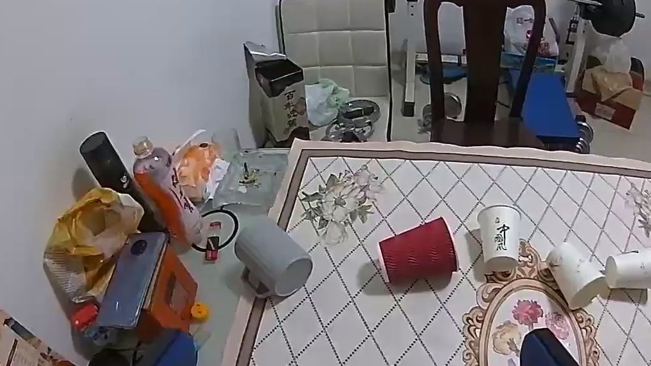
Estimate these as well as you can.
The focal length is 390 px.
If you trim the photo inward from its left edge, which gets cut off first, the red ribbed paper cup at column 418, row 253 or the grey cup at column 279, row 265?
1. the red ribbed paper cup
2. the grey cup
2. the grey cup
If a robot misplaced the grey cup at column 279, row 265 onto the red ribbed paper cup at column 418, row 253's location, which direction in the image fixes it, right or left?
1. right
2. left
2. left
